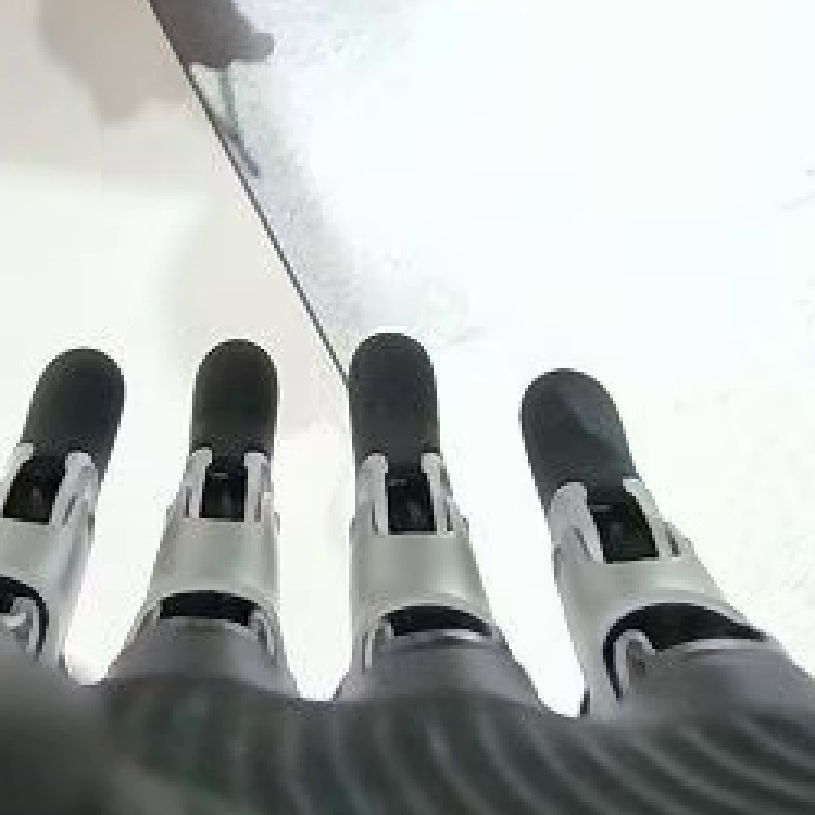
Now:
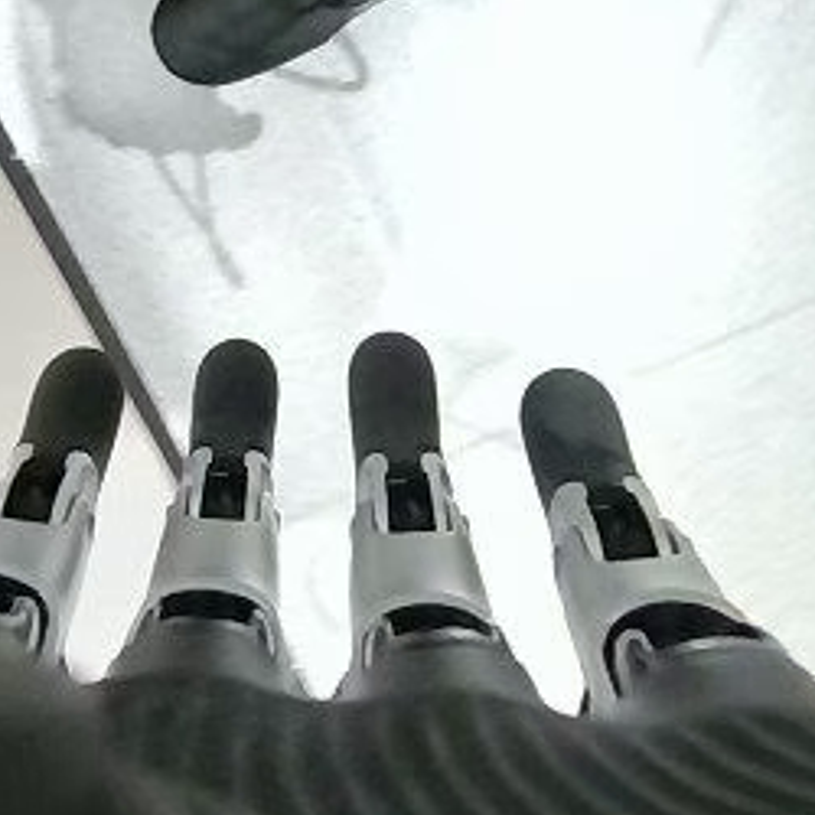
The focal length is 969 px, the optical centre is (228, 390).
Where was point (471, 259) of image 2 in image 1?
[610, 89]
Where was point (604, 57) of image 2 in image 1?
out of view
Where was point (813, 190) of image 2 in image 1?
out of view
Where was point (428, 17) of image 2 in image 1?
out of view
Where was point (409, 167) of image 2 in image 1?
out of view
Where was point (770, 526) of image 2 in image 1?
out of view
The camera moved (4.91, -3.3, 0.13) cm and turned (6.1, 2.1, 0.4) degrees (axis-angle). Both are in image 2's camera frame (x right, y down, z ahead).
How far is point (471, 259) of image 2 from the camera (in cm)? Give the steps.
Match in image 1: (610, 89)
Lens distortion: small
With the camera's turn undone = (610, 89) rotated by (-6.1, -2.1, -0.4) degrees = (558, 200)
Disparity in x = 558 - 471 = 87 px
Pixels from centre = 558 - 228 = 330 px
Depth = (focal length * move right - pixels from centre * move ahead) / disparity = (969 * 4.91 - 330 * 0.13) / 87 = (4757.79 - 42.9) / 87 = 4714.89 / 87 = 54.2 cm
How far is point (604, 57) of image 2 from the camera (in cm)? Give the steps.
Match in image 1: out of view, so can't triangulate
Estimated depth: about 50.9 cm
